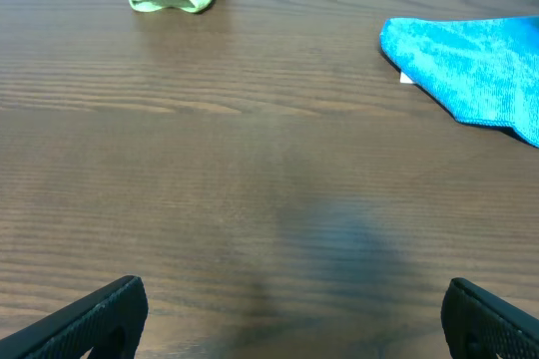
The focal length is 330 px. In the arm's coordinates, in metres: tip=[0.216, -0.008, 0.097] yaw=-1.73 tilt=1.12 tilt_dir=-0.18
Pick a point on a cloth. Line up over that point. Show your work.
Cloth: at (514, 71)
Where the gripper would land: below the image
Error right in the image ≈ 0.235 m
Error up in the image ≈ 0.264 m
Image right, in the arm's axes = (cos(yaw), sin(yaw)) = (cos(-1.73), sin(-1.73)) = (-0.159, -0.987)
Image up, in the arm's axes = (-sin(yaw), cos(yaw)) = (0.987, -0.159)
Move = error right · image right + error up · image up = 0.235 · (-0.159, -0.987) + 0.264 · (0.987, -0.159) = (0.223, -0.274) m
Target = tip + move = (0.216, -0.008) + (0.223, -0.274) = (0.439, -0.282) m
Length of the move = √(0.223² + (-0.274)²) = 0.353 m
Lined up to begin with (within 0.02 m)? 0.353 ≥ 0.02, so no
